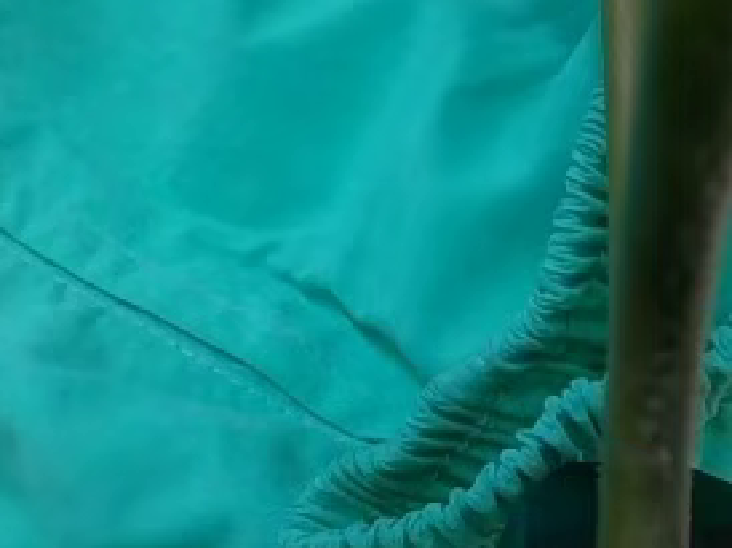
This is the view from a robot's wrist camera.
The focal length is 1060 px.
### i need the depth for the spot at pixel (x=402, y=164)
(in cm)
15.3 cm, roughly.

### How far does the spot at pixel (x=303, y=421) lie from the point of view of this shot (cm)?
Somewhere near 13.3 cm.

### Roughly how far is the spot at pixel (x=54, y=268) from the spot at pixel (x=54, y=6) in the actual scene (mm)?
Just about 43 mm.

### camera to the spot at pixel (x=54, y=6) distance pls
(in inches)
Maybe 6.6 in.

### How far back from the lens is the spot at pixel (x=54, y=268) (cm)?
Maybe 14.6 cm.

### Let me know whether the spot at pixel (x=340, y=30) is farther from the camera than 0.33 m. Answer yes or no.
no

